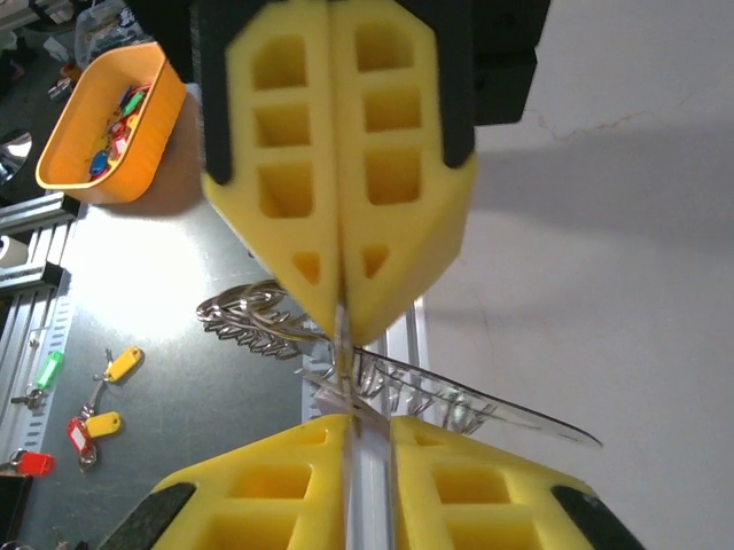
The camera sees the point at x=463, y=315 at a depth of 419 millimeters.
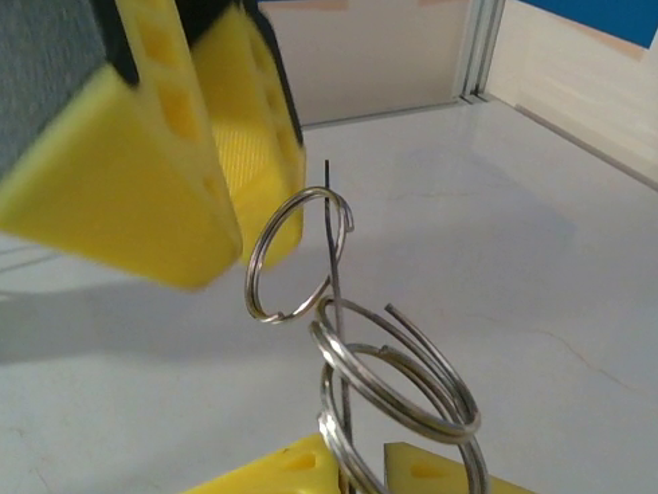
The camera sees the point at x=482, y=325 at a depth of 413 millimeters.
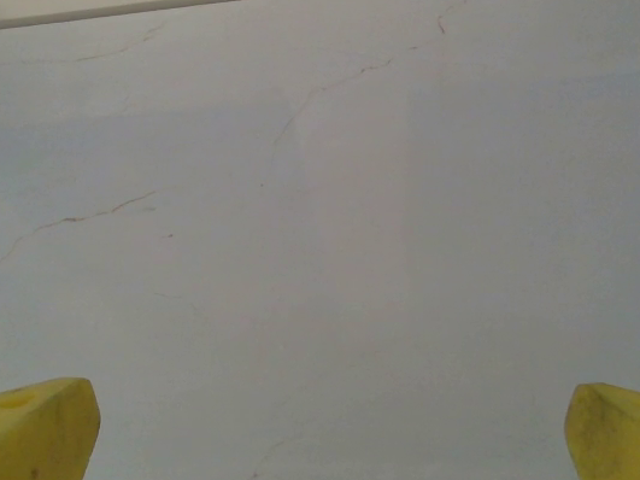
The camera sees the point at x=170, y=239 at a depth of 227 millimeters.
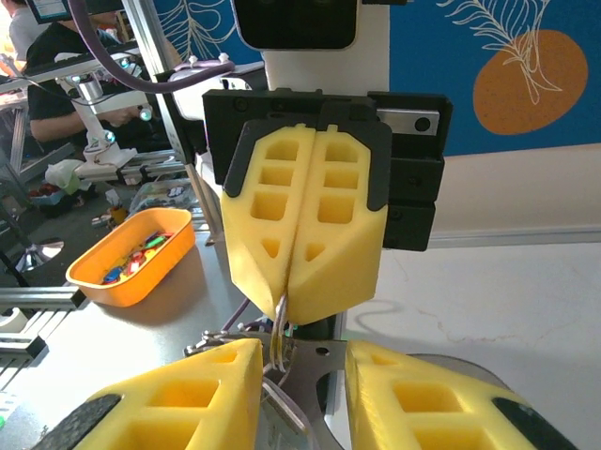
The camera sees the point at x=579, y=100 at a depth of 580 millimeters.
